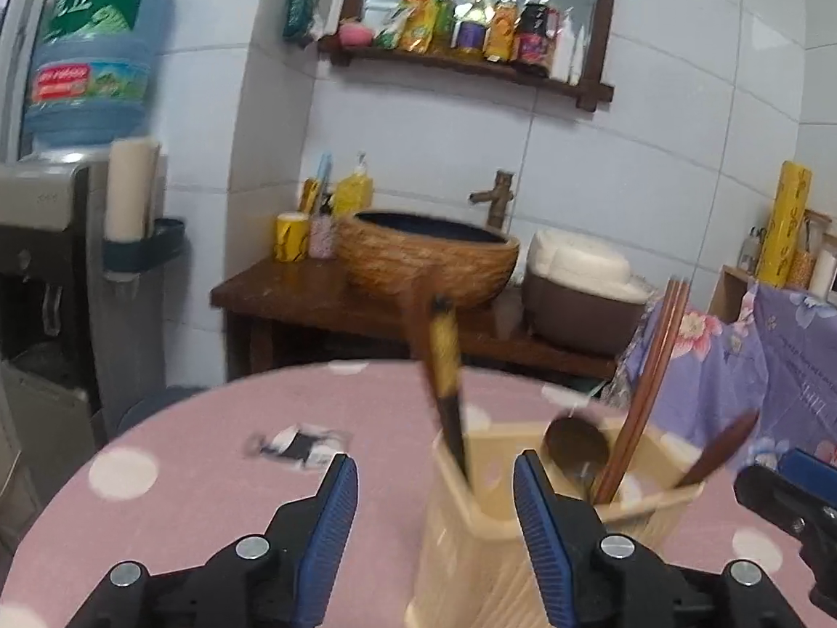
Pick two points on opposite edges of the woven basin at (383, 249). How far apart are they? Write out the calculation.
Real span ≈ 34.3 cm
Opposite edges: (338, 246), (512, 270)
Span in pixels = √((512 - 338)² + (270 - 246)²) = 176 px
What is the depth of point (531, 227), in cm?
115.1
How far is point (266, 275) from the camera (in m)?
0.888
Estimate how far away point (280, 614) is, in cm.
6.5
